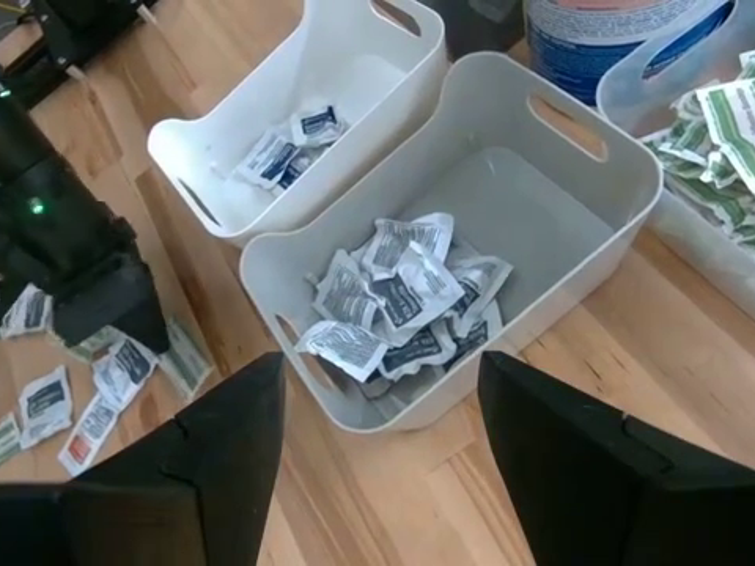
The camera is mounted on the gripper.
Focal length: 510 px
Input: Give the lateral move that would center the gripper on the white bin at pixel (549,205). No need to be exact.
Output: Right: 12 cm
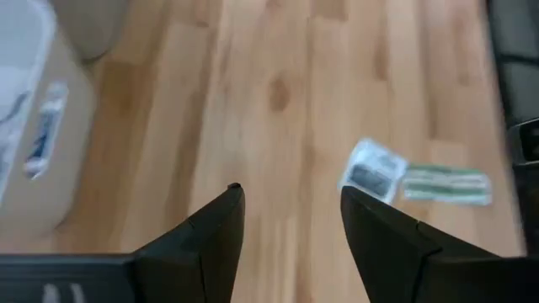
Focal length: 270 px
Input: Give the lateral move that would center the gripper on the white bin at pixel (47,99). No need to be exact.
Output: Left: 13 cm
